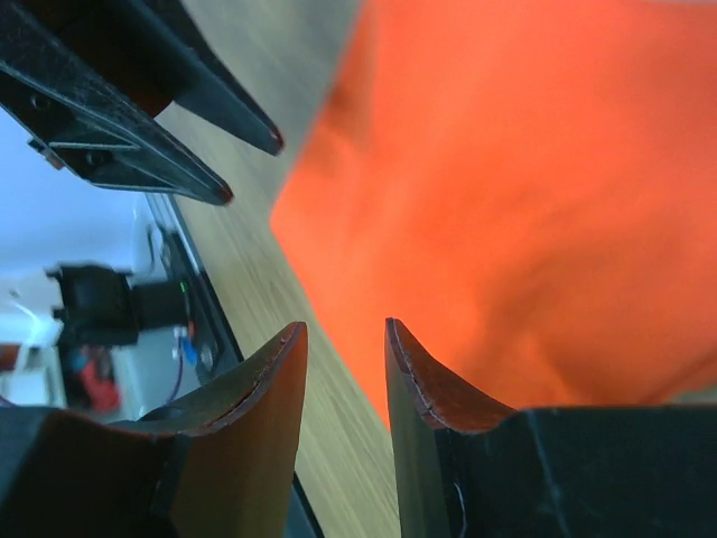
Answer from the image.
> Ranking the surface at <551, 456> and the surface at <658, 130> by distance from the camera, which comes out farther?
The surface at <658, 130>, it's more distant.
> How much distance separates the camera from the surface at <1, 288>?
Maybe 40.6 centimeters.
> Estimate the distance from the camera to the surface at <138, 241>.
The camera is 76.0 centimeters from the surface at <138, 241>.
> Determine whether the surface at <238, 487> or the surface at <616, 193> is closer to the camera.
the surface at <238, 487>
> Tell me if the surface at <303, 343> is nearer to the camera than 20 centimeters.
yes
